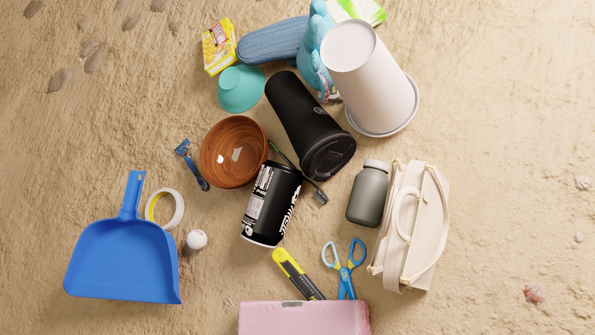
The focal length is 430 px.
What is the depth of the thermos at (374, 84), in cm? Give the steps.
Edge pixels: (344, 20), (395, 131)
True size across the line of sight ≈ 19.5 cm
Apparent size = √((395 − 344)² + (131 − 20)²) = 122 px
Distance from the camera = focal length × true size ÷ apparent size = 430 × 19.5 ÷ 122 = 68.7 cm
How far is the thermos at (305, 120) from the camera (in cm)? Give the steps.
Edge pixels: (265, 84), (342, 167)
True size across the line of sight ≈ 21.1 cm
Apparent size = √((342 − 265)² + (167 − 84)²) = 113 px
Distance from the camera = focal length × true size ÷ apparent size = 430 × 21.1 ÷ 113 = 80.3 cm
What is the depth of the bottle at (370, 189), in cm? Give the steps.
Edge pixels: (378, 160), (360, 225)
True size across the line of sight ≈ 11.3 cm
Apparent size = √((378 − 360)² + (225 − 160)²) = 67 px
Distance from the camera = focal length × true size ÷ apparent size = 430 × 11.3 ÷ 67 = 72.5 cm
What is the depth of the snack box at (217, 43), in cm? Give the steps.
Edge pixels: (226, 17), (210, 76)
True size across the line of sight ≈ 13.6 cm
Apparent size = √((226 − 210)² + (76 − 17)²) = 61 px
Distance from the camera = focal length × true size ÷ apparent size = 430 × 13.6 ÷ 61 = 95.9 cm
